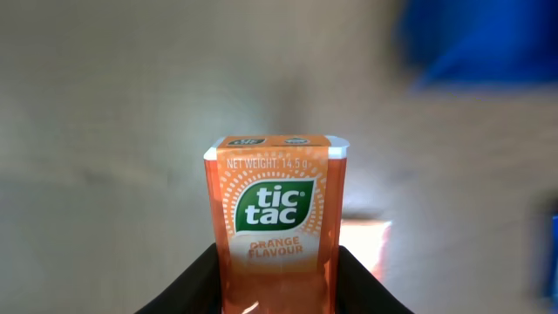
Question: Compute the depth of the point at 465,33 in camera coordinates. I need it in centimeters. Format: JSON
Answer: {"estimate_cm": 18.8}

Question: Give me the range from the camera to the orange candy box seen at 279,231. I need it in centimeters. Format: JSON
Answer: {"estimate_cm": 7.3}

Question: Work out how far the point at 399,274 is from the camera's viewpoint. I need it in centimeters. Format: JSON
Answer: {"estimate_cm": 20.7}

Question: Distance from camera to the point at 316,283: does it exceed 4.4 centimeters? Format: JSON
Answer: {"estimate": true}

